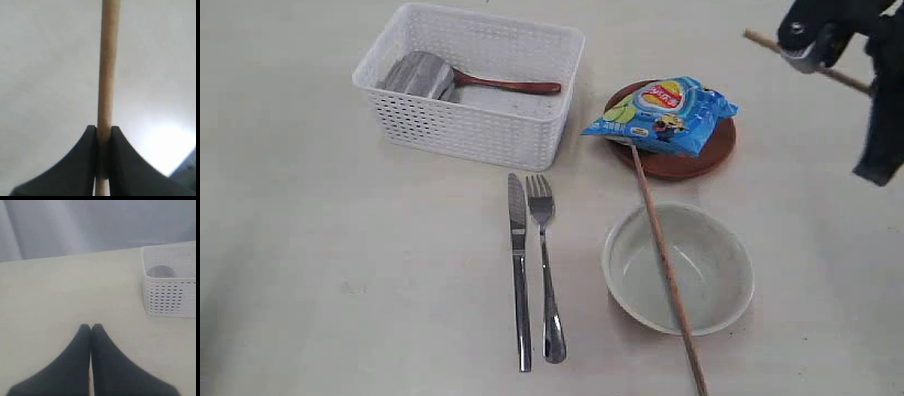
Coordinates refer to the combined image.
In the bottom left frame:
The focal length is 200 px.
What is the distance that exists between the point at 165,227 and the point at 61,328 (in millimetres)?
751

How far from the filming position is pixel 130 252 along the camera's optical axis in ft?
2.16

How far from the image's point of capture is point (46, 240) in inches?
32.57

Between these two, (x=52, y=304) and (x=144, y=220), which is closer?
(x=52, y=304)

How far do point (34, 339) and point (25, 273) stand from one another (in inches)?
10.89

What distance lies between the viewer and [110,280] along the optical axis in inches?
20.55

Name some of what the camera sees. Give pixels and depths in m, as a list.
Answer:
- grey curtain (85,224): 0.835 m
- basket (182,287): 0.352 m

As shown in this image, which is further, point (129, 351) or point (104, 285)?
point (104, 285)

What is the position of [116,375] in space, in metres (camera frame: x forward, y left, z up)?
(0.064, -0.006, -0.024)

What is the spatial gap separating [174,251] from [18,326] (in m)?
0.36

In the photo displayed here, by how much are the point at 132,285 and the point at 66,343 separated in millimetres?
223

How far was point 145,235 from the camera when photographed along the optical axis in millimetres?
928

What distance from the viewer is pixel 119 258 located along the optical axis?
24.64 inches

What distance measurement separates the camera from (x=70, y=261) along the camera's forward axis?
62.8cm

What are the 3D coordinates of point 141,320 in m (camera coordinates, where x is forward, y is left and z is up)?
(0.394, -0.085, -0.043)

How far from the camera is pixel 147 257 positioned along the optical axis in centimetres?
45.9

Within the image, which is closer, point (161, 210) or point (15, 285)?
point (15, 285)

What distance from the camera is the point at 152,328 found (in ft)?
1.23
